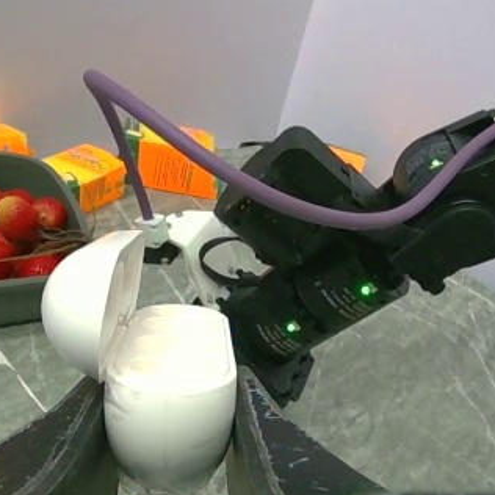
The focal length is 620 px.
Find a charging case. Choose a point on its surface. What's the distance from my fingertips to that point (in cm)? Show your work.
Where the fingertips would meet: at (178, 376), depth: about 14.9 cm
Charging case: at (162, 357), depth: about 11.3 cm
Ahead = object depth - fingertip depth = 11.3 - 14.9 = -3.6 cm
Right of the fingertips: about -0.2 cm
Down from the fingertips: about -0.8 cm
Distance = sqrt(ahead^2 + right^2 + down^2) = sqrt((-3.6)^2 + (-0.2)^2 + (-0.8)^2) = 3.7 cm
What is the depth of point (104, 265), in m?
0.107
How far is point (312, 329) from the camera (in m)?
0.392
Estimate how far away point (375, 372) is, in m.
0.622
